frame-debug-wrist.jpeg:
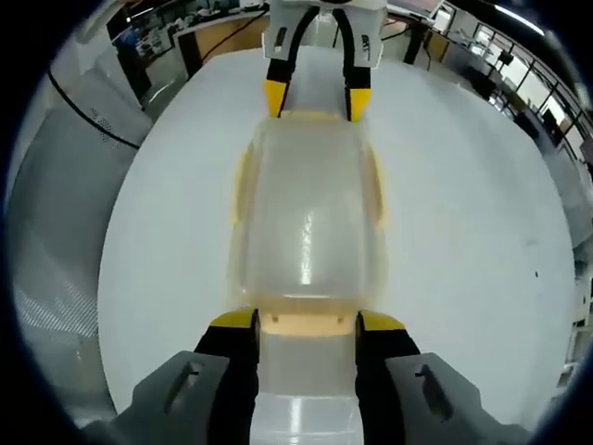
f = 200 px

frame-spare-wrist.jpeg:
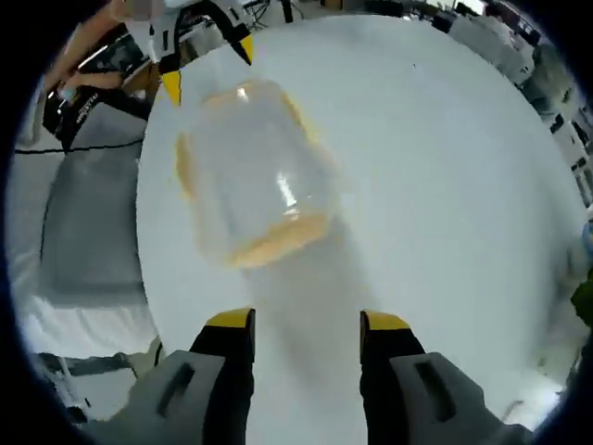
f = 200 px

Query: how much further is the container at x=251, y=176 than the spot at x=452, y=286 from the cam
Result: 6.4 centimetres
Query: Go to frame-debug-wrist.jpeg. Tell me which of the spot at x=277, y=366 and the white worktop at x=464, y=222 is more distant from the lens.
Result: The white worktop at x=464, y=222
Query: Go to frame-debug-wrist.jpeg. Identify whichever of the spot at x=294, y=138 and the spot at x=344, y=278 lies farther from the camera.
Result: The spot at x=294, y=138
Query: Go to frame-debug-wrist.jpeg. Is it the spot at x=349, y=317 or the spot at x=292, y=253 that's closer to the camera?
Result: The spot at x=349, y=317
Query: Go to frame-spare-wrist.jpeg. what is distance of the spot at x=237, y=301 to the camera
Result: 18.1 centimetres
